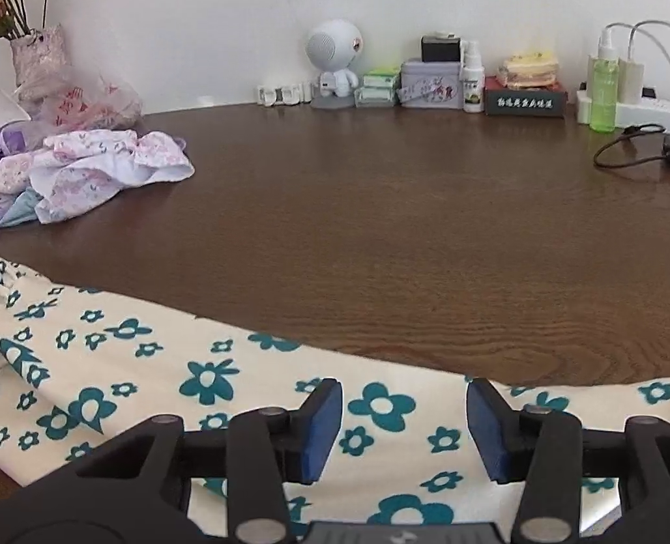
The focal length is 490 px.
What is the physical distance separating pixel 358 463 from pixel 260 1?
0.75 meters

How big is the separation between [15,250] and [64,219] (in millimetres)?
65

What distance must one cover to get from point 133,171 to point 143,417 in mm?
358

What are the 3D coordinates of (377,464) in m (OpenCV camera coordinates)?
(0.014, 0.072, 0.171)

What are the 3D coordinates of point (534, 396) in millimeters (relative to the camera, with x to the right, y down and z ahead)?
(82, 52, 186)

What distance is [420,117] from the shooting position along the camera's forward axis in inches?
23.17

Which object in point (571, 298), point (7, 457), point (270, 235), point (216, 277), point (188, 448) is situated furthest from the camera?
point (270, 235)

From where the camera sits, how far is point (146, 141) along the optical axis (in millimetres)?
526

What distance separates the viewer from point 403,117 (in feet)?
1.96

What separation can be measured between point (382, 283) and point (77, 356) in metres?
0.18

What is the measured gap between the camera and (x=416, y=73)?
61.3 centimetres

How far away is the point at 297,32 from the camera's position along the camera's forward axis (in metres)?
0.71

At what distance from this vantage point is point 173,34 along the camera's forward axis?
78.7 centimetres

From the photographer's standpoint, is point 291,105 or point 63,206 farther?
point 291,105

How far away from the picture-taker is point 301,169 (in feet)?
1.56

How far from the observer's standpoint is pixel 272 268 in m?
0.33

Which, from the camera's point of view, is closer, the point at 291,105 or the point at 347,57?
the point at 347,57

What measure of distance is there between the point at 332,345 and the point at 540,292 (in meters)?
0.12

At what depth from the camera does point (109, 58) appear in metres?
0.86

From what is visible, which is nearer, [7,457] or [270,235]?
[7,457]

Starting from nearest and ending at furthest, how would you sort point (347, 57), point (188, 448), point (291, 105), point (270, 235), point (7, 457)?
point (188, 448) → point (7, 457) → point (270, 235) → point (347, 57) → point (291, 105)

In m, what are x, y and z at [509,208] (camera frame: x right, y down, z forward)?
(0.134, -0.050, 0.357)

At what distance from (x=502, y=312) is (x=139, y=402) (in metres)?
0.19
